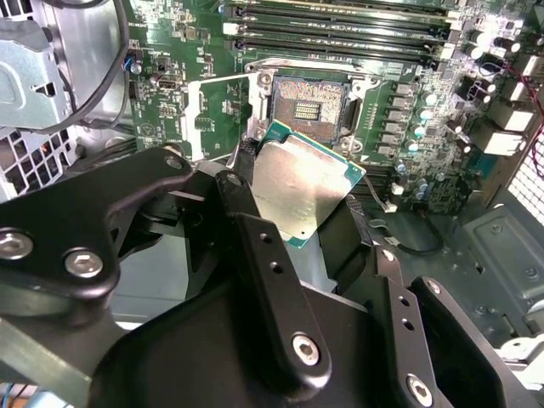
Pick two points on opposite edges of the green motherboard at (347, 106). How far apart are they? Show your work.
True size ≈ 30.5 cm
Edge pixels: (132, 106), (531, 106)
Size in the image = 531 - 132 = 399 px
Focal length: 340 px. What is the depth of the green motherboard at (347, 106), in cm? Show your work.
Distance from the camera = focal length · true size / size in the image = 340 · 30.5 / 399 = 26.0 cm
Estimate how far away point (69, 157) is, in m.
0.301
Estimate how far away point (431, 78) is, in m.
0.254
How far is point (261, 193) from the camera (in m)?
0.147
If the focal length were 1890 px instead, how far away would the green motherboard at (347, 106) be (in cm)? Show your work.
Distance from the camera = focal length · true size / size in the image = 1890 · 30.5 / 399 = 144.5 cm
